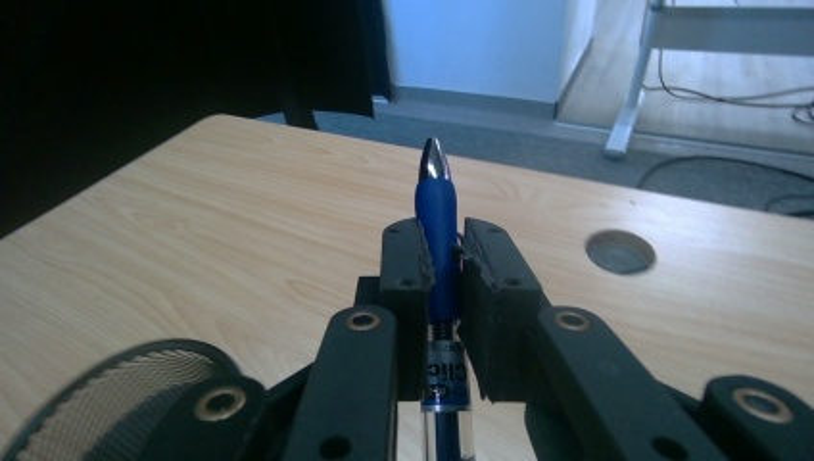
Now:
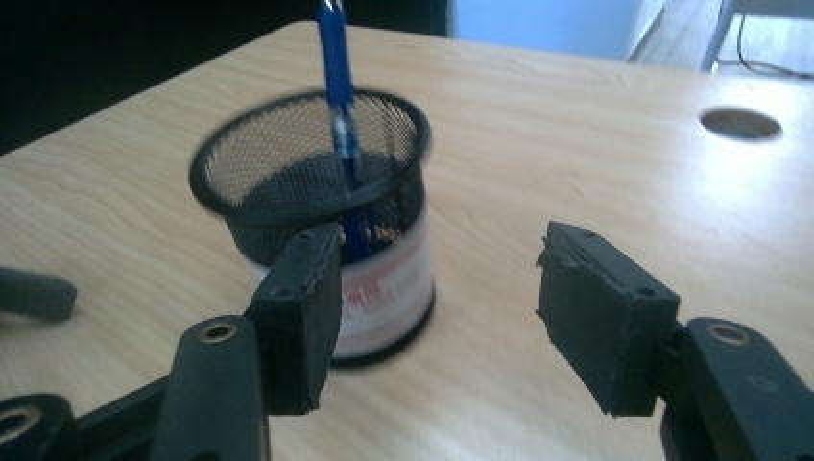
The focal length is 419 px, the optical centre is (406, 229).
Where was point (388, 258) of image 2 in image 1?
out of view
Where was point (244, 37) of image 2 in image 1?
[176, 100]
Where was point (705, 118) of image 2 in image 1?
[590, 242]
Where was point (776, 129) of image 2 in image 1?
[652, 256]
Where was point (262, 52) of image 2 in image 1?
[170, 160]
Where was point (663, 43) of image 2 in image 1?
[594, 71]
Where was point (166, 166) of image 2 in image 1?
[47, 330]
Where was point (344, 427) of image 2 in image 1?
out of view
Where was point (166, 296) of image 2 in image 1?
out of view
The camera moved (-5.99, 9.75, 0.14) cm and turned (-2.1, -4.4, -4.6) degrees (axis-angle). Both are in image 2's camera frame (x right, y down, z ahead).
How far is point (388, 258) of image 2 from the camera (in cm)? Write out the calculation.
Match in image 1: out of view, so can't triangulate
Depth by eye ≈ 16.6 cm
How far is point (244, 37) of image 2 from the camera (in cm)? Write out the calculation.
Match in image 1: (176, 100)
Lens distortion: small
Corrected for the turn = (176, 100) rotated by (2.1, 4.4, 4.6) degrees = (225, 72)
Parallax in y = 72 - 37 = 35 px
Pixels from centre = 72 - 229 = -157 px
Depth = (focal length × move down - pixels from centre × move ahead) / parallax = (419 × 9.75 - (-157) × 0.14) / 35 = (4085.25 - (-21.98)) / 35 = 4107.23 / 35 = 117.3 cm
